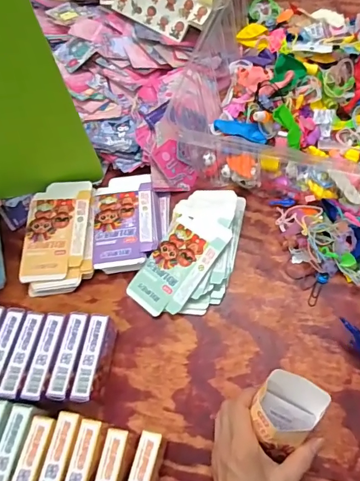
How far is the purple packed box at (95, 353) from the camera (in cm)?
49.9
